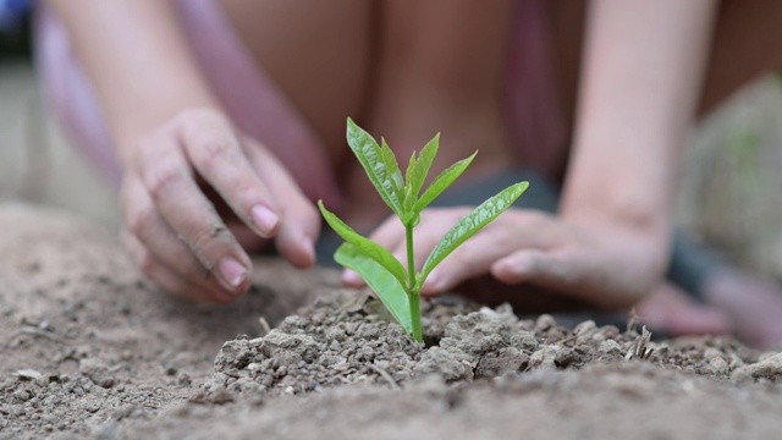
What's the as-the-crow-flies distance from the plant stem at pixel <412, 286> to the young plant at pixel <408, 213> in centimetres? Roughly is fine. Digits only.
3
Measure the plant stem at pixel <412, 286> for me, longest side. I need it in centimetres. Roughly is fine. Digits only.
5
the young plant at pixel <408, 213>, width
I need it in centimetres. Roughly is fine. Digits only.
7
